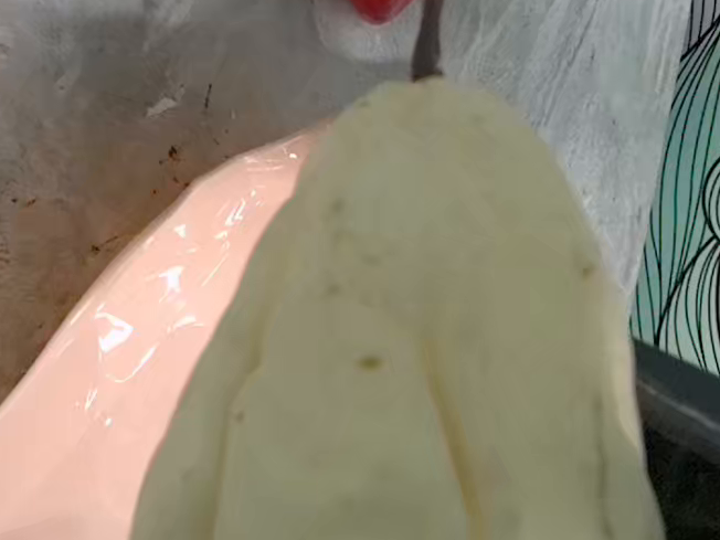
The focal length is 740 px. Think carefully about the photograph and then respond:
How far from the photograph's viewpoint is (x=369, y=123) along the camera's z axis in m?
0.081

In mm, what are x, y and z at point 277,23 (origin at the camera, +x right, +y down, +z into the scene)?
(-32, -89, 278)

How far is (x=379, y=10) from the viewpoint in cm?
28.7

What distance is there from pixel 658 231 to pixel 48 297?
2.122 ft

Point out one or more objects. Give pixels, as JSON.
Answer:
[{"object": "cream pear", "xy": [394, 408]}]

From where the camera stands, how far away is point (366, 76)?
32.5 centimetres

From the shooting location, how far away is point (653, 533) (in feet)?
0.246

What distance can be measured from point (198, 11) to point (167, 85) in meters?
0.026

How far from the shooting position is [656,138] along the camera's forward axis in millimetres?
636

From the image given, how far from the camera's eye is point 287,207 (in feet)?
0.263

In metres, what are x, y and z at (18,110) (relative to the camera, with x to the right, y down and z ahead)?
(-0.099, -0.044, 0.215)

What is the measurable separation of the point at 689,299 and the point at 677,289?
0.014m

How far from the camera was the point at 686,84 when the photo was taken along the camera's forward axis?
27.62 inches

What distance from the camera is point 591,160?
1.767 ft
